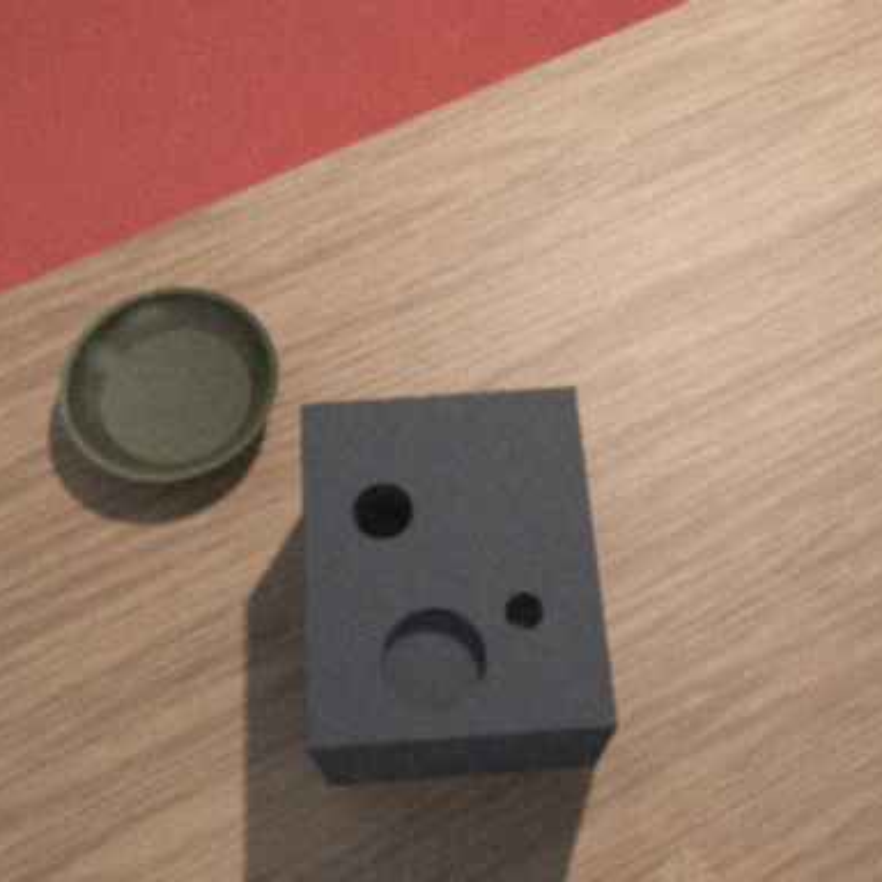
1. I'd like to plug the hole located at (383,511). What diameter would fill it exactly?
approximately 1.7 cm
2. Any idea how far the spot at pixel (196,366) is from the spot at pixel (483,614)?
approximately 15.6 cm
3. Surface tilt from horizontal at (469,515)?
approximately 0 deg
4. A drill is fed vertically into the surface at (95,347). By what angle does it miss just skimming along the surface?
approximately 38 deg
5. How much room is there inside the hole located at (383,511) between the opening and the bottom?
approximately 1.9 cm
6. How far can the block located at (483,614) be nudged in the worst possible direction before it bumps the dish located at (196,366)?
approximately 2.3 cm
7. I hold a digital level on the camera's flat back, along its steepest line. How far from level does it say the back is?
approximately 25 deg
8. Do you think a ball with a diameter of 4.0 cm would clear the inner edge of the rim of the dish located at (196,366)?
yes
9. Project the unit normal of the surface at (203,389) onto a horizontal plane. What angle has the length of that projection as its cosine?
approximately 90 deg
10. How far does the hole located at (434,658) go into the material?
approximately 0.6 cm
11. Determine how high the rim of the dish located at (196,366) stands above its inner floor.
approximately 1.1 cm
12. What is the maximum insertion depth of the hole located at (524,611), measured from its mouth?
approximately 0.8 cm
